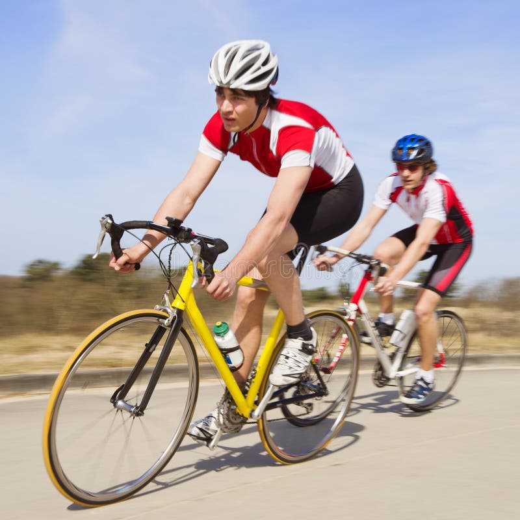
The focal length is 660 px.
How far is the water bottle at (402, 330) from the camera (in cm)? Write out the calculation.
Endpoints: (413, 310), (395, 346)
Actual size ≈ 33.3 cm
Size in the image = √((413 - 395)² + (346 - 310)²) = 40 px
Distance from the camera = focal length · actual size / size in the image = 660 · 33.3 / 40 = 549.4 cm
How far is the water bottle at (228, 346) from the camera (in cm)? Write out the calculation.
Endpoints: (216, 323), (239, 368)
Actual size ≈ 27.6 cm
Size in the image = √((239 - 216)² + (368 - 323)²) = 51 px
Distance from the camera = focal length · actual size / size in the image = 660 · 27.6 / 51 = 357.2 cm
